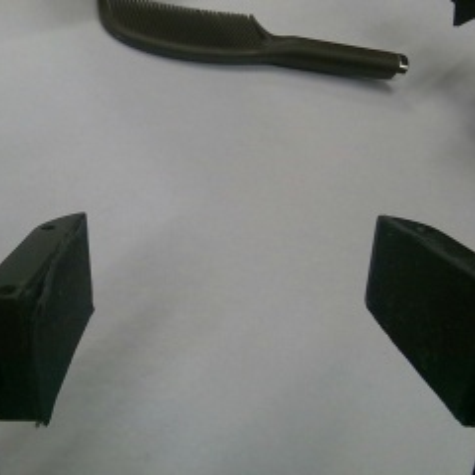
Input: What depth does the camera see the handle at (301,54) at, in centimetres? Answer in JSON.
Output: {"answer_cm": 27.8}
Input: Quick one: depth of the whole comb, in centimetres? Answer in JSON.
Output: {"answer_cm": 25.0}
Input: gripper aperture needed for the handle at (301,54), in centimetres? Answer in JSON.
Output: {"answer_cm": 2.0}
